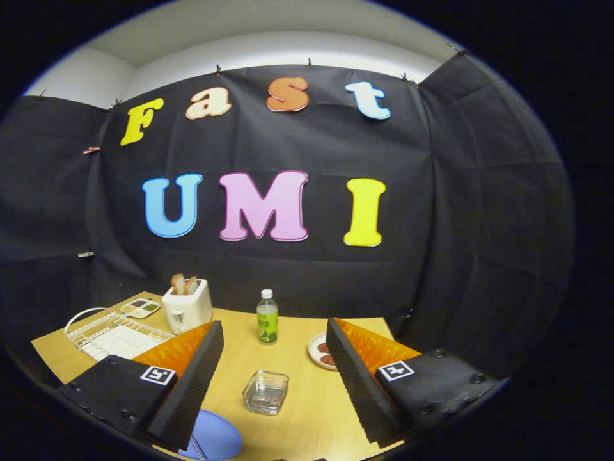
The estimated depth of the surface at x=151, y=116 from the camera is 71.3cm.
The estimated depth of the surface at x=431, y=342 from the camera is 72.7cm.
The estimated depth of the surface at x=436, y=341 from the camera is 70.3cm.
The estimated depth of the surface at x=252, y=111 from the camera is 75.9cm.
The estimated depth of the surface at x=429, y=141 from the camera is 82.5cm.
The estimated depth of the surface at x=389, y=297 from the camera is 87.1cm.
